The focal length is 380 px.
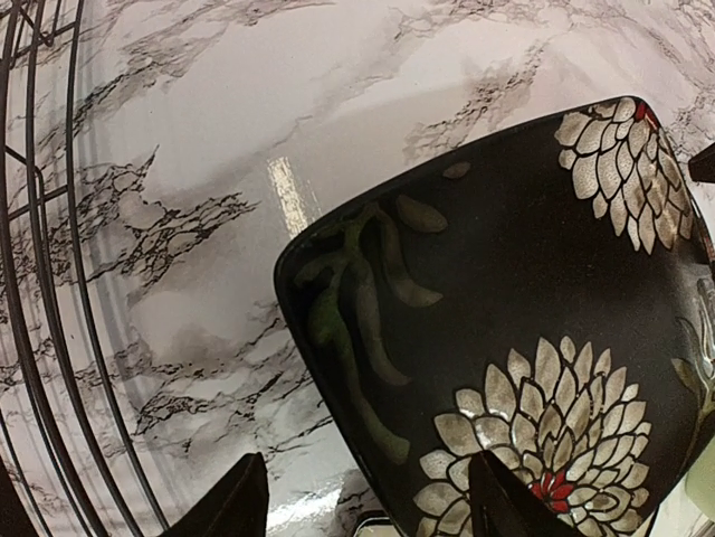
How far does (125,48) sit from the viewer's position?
15.0cm

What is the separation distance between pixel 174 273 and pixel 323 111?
0.100 metres

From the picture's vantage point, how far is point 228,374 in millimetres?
154

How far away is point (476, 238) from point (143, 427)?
165mm

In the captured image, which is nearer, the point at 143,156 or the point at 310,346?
the point at 310,346

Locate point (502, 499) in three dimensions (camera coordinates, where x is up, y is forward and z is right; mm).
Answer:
(-47, 67, 29)

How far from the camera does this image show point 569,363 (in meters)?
0.133

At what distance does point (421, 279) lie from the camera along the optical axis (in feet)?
0.380

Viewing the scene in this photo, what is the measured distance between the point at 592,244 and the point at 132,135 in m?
0.214

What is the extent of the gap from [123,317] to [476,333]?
0.150m

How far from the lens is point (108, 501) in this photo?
141 millimetres

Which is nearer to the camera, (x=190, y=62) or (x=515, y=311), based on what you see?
(x=515, y=311)

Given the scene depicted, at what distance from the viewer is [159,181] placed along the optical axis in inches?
6.00

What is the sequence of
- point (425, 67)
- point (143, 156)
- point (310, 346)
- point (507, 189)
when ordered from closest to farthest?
point (310, 346), point (507, 189), point (143, 156), point (425, 67)

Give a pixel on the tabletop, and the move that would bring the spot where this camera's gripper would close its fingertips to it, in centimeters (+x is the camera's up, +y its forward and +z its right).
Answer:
(223, 145), offset (11.2, 6.4, -6.5)

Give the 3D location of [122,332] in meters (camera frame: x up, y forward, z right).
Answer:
(-0.026, 0.147, -0.111)

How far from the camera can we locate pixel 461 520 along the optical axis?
11.1 cm

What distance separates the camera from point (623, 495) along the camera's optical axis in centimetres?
13.4

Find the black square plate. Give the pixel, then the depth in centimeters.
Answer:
(503,313), 12.5 centimeters
